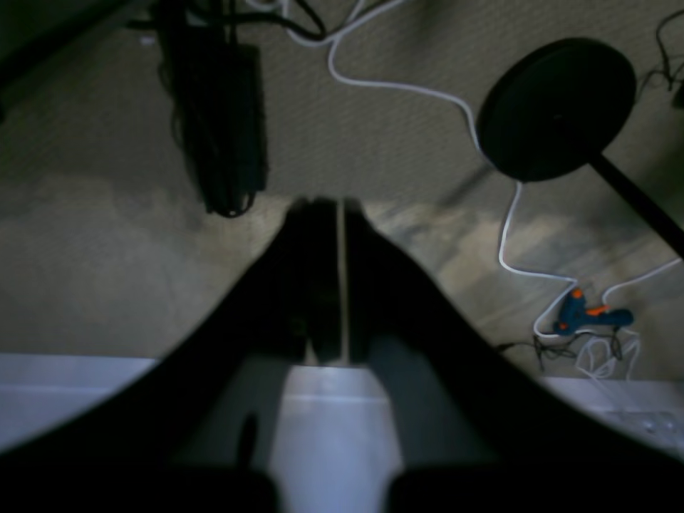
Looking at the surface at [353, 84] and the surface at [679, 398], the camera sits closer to the surface at [353, 84].
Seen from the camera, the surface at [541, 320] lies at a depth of 80.9 cm.
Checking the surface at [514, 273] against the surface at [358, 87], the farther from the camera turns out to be the surface at [514, 273].
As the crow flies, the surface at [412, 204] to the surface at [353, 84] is 20.2 cm.
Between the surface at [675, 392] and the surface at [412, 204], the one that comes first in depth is the surface at [412, 204].
